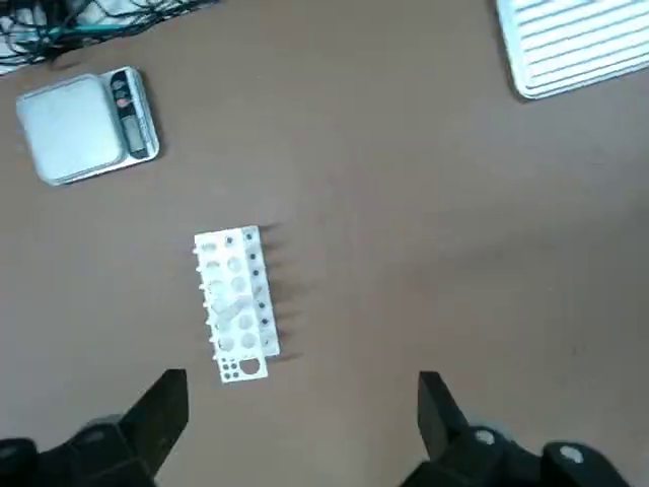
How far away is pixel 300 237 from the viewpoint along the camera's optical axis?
647mm

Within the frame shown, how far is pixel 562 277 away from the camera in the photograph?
62.1 centimetres

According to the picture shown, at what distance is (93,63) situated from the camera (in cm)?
64.1

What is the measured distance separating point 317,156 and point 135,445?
56.4cm

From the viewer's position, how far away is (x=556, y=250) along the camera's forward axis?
617mm

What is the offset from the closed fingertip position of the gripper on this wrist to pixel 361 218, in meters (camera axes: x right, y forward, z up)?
(0.065, 0.480, 0.100)

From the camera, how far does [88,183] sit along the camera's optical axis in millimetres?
665

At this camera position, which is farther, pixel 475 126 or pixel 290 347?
pixel 290 347

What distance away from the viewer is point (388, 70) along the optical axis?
1.993ft

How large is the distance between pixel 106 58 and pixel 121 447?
72.4 cm

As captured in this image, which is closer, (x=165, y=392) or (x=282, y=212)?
(x=165, y=392)

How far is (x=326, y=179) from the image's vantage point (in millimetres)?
633

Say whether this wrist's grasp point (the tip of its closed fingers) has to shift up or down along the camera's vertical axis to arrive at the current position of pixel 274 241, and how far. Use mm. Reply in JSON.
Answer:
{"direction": "up", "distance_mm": 62}

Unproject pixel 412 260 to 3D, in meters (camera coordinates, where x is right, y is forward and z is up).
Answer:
(0.139, 0.637, -0.018)

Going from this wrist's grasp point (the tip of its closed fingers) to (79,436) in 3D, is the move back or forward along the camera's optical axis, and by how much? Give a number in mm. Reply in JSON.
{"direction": "back", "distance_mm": 62}

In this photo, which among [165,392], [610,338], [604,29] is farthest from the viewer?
[610,338]

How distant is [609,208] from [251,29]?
2.049ft

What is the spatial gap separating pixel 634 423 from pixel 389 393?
398 mm

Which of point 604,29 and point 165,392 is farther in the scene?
point 604,29

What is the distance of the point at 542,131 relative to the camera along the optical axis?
0.599m

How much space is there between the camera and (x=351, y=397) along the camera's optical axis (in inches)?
26.42

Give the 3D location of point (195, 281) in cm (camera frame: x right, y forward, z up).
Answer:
(-22.3, 67.0, -5.5)

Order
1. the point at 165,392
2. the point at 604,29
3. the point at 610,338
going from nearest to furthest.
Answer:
the point at 165,392
the point at 604,29
the point at 610,338

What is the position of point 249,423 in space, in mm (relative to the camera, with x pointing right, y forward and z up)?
(-135, 691, -308)

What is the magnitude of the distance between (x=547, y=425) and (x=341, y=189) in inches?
20.49

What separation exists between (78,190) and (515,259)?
73.6cm

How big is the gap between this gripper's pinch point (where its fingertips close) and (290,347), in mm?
529
